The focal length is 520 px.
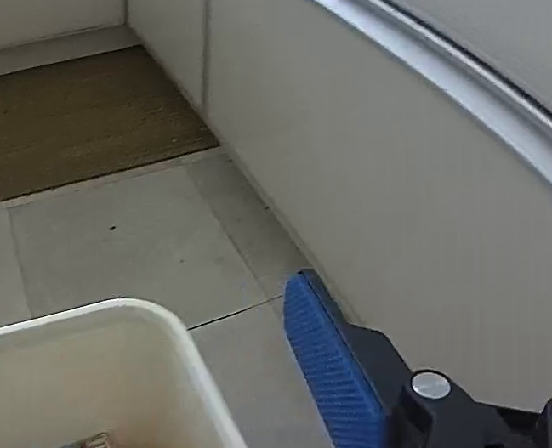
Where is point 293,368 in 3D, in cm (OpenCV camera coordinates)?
(2.7, 17.4, 62.2)

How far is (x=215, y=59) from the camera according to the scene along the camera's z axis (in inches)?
27.58

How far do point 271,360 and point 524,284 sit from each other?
1.148 feet

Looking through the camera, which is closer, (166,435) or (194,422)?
(194,422)

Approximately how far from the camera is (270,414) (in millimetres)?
576

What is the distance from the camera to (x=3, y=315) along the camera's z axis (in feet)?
1.972

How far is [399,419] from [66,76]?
1.053m

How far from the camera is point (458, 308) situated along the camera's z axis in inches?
16.55

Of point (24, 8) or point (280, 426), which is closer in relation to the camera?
point (280, 426)

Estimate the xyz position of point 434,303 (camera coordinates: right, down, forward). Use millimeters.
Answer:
(142, 71, 448)

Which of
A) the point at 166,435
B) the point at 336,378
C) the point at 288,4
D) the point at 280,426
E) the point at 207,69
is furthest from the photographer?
the point at 207,69

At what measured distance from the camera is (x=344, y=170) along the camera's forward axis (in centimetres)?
51.8

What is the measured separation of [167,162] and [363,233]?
0.434 meters

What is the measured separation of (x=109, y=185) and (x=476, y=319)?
59.2cm

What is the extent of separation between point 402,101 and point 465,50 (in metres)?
0.080

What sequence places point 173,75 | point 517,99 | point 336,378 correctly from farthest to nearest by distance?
1. point 173,75
2. point 517,99
3. point 336,378

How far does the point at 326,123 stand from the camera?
51.8 centimetres

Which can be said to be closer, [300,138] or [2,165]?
[300,138]

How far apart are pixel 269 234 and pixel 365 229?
27.2 centimetres

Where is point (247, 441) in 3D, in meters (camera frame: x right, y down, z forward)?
(-0.019, 0.242, 0.550)

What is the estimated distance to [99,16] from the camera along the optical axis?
96.6 centimetres

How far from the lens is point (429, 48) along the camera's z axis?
0.370 m

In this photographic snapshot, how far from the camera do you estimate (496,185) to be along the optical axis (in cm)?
35.0
